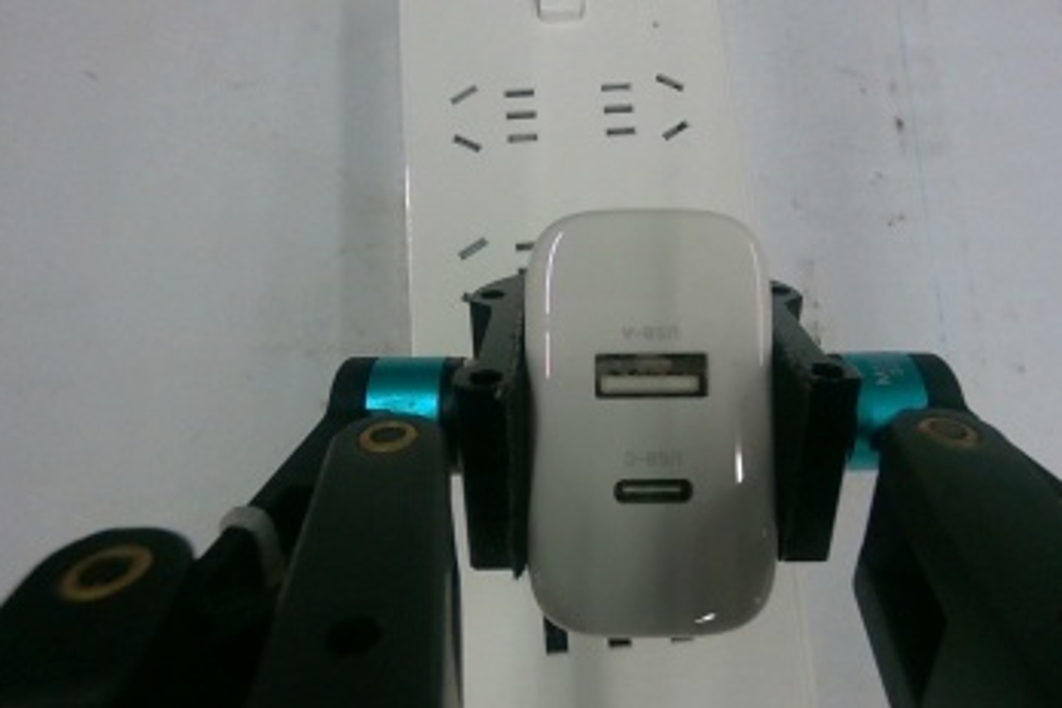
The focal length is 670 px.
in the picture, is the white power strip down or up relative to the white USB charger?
Up
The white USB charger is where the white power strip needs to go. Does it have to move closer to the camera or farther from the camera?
Closer
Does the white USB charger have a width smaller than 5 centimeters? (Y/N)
Y
